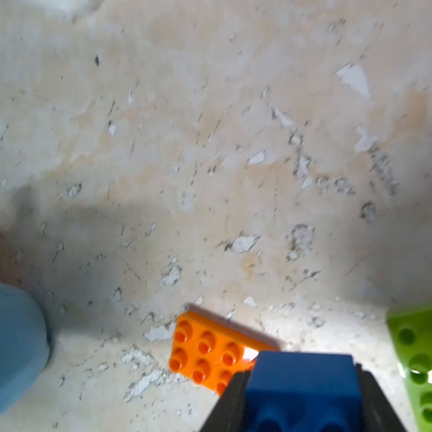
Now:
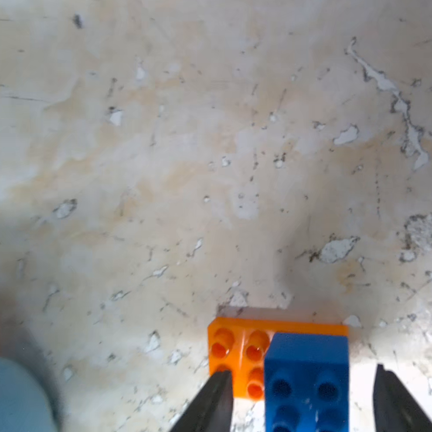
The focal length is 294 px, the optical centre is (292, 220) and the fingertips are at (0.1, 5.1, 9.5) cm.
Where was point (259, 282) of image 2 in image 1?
[190, 261]
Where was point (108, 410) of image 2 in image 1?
[83, 343]
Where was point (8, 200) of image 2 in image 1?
[42, 180]
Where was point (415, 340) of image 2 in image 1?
[293, 324]
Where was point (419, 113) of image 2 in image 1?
[308, 146]
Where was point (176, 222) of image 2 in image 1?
[141, 209]
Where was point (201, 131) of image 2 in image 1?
[163, 144]
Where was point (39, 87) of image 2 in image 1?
[69, 103]
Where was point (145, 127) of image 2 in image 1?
[129, 137]
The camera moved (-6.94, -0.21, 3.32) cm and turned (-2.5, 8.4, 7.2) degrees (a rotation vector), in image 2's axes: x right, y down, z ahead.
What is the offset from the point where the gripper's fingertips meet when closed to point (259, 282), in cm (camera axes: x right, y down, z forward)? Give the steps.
Same point in image 1: (190, 261)
Lens distortion: small
With the camera's turn undone = (190, 261) rotated by (2.5, -8.4, -7.2) degrees = (145, 266)
Parallax in x = 145 - 259 = -114 px
Pixels from centre = 145 - 292 = -147 px
Depth = (focal length * move right - pixels from centre * move ahead) / parallax = (294 * (-6.94) - (-147) * 3.32) / (-114) = (-2040.36 - (-488.04)) / (-114) = -1552.32 / (-114) = 13.6 cm
Right of the camera ~ -1.5 cm
Down from the camera ~ 2.7 cm
From the fingertips = (right, down, depth) - fingertips = (-1.5, 2.7, 13.6) - (0.1, 5.1, 9.5) = (-1.6, -2.4, 4.1) cm
Between the fingers? no
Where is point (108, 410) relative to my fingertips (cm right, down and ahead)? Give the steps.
Same point in image 1: (83, 343)
Lens distortion: small
With the camera's turn undone = (83, 343) rotated by (2.5, -8.4, -7.2) degrees = (35, 373)
Parallax in x = 35 - 108 = -73 px
Pixels from centre = 35 - 292 = -257 px
Depth = (focal length * move right - pixels from centre * move ahead) / parallax = (294 * (-6.94) - (-257) * 3.32) / (-73) = (-2040.36 - (-853.24)) / (-73) = -1187.12 / (-73) = 16.3 cm
Right of the camera ~ -10.3 cm
Down from the camera ~ 9.8 cm
From the fingertips = (right, down, depth) - fingertips = (-10.3, 9.8, 16.3) - (0.1, 5.1, 9.5) = (-10.4, 4.7, 6.8) cm
Between the fingers? no
